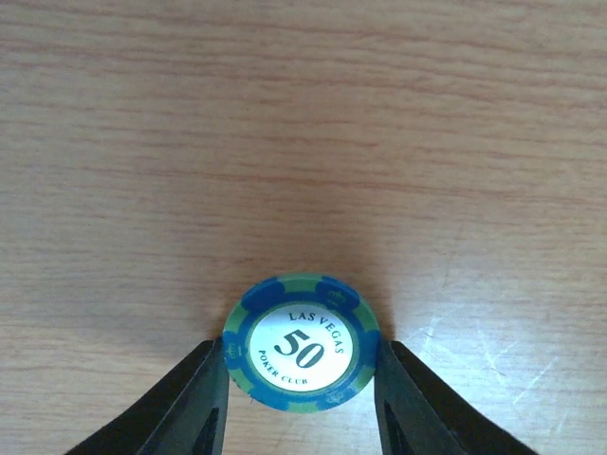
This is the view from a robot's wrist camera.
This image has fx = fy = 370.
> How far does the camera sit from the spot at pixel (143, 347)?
about 0.096 m
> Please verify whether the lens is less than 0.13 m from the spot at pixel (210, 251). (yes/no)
yes
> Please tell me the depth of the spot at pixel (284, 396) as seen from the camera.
about 0.090 m
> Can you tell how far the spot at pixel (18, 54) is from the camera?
about 0.075 m
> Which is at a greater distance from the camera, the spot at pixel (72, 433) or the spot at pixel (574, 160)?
the spot at pixel (72, 433)
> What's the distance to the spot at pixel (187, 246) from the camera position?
about 0.087 m
